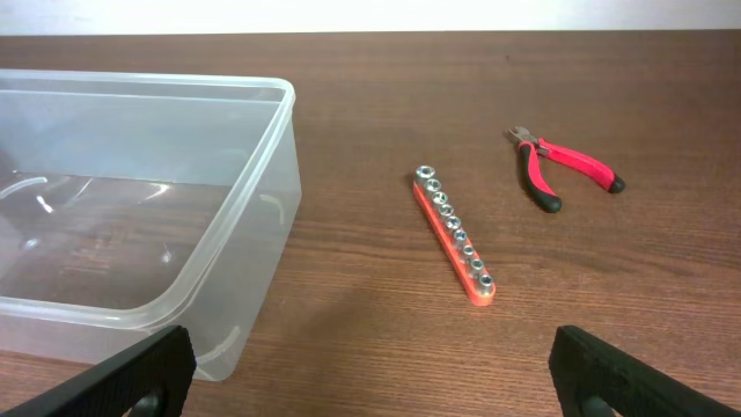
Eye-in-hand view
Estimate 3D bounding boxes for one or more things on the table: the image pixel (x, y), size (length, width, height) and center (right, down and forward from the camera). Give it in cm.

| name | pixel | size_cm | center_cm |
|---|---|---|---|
| red socket set | [471, 271] | [11.6, 1.8, 2.2] | [5.8, 1.8, 27.7] |

